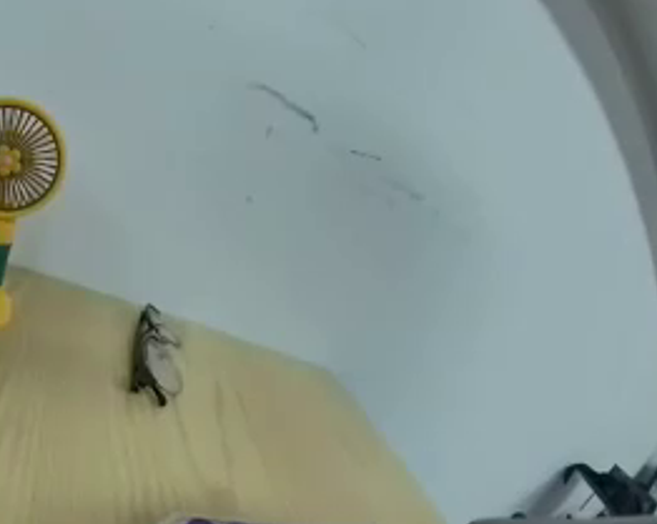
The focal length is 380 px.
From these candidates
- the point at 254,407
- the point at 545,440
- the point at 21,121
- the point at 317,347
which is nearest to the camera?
the point at 21,121

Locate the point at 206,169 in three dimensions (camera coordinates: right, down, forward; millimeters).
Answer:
(-111, -92, 356)

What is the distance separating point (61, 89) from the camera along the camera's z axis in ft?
0.887

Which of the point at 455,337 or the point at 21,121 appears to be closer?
the point at 21,121

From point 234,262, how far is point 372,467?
0.251 meters

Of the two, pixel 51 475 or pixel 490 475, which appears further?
pixel 490 475

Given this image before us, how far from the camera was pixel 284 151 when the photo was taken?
1.278 feet

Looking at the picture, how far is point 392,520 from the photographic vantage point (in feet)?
0.867

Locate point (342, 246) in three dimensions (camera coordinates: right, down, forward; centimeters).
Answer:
(1.6, -1.7, 45.8)

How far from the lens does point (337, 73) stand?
1.285 ft

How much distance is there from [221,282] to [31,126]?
0.245 meters

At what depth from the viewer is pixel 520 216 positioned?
1.946ft

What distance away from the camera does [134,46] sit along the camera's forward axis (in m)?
0.293

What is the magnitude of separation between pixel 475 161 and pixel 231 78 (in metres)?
0.320

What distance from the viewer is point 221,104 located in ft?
1.135

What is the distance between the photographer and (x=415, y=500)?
319mm

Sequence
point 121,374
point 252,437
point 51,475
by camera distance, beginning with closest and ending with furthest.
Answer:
point 51,475 → point 121,374 → point 252,437

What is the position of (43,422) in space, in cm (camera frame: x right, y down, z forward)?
(-14.7, 7.8, 14.7)

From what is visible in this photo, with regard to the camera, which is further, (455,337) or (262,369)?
(455,337)

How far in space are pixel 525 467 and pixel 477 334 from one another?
0.714 metres

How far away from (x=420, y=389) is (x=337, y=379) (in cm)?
19.8

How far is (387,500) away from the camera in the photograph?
287 millimetres

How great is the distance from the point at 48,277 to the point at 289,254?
253 millimetres
